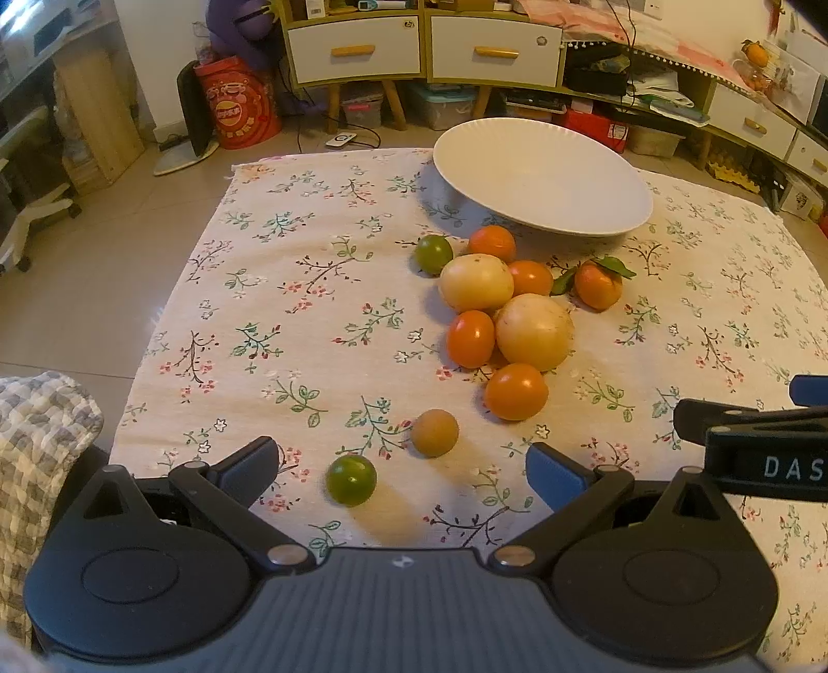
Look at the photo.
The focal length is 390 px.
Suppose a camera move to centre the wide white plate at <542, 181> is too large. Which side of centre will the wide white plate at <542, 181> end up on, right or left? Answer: left
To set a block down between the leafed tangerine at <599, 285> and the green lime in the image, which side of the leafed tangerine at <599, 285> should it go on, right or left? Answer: left
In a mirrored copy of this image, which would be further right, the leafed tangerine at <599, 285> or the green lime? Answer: the green lime
